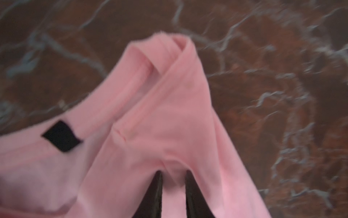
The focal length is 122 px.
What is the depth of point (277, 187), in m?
0.118
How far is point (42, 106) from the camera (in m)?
0.092
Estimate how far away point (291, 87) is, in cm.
11.8
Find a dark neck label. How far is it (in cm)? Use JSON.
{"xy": [61, 136], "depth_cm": 9.2}
